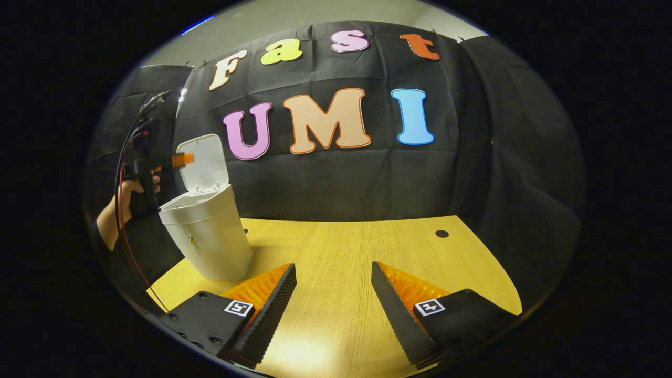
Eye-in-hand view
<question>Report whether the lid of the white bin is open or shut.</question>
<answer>The lid is open.</answer>
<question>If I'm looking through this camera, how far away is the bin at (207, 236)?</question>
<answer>Roughly 326 mm.</answer>
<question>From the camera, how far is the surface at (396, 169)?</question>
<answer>Roughly 651 mm.</answer>
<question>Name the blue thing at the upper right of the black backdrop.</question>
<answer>a letter I</answer>
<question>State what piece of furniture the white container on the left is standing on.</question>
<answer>a wooden table</answer>
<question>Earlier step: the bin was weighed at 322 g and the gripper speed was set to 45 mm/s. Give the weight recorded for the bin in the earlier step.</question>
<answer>322 g</answer>
